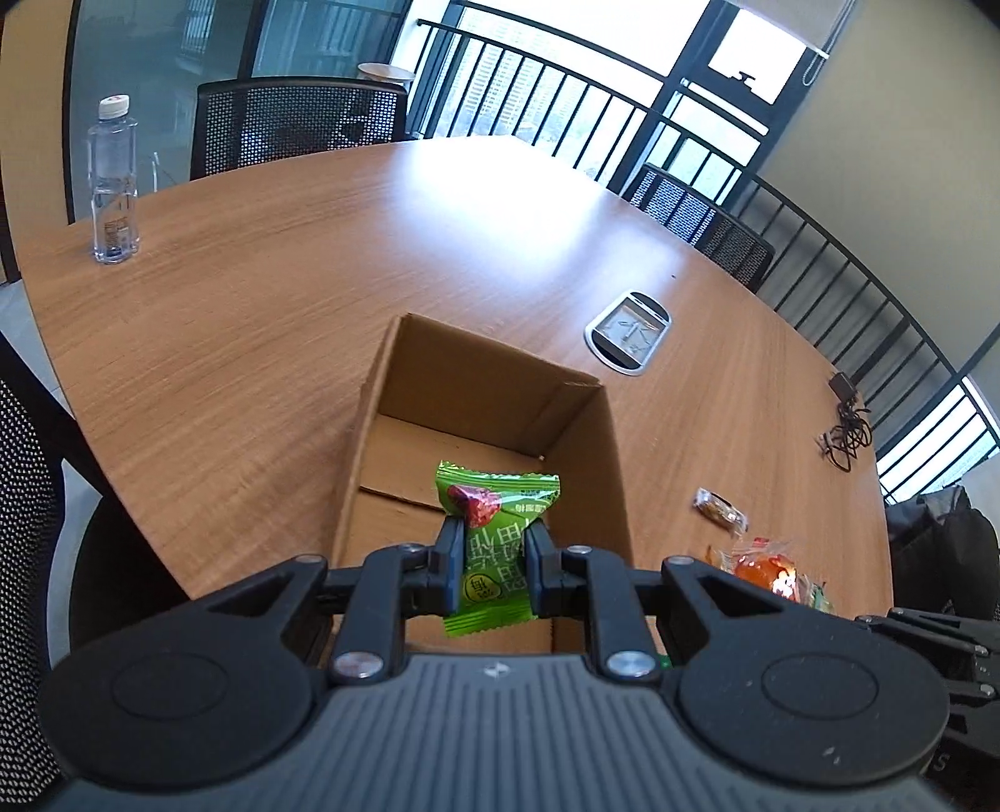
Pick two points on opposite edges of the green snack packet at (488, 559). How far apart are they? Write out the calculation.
Physical size: about 5.6 cm
Edge pixels: (480, 631), (499, 473)
Size in pixels = sqrt((499 - 480)^2 + (631 - 473)^2) = 159 px
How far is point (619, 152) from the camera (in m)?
1.767
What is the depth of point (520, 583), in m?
0.145
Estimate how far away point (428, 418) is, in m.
0.361
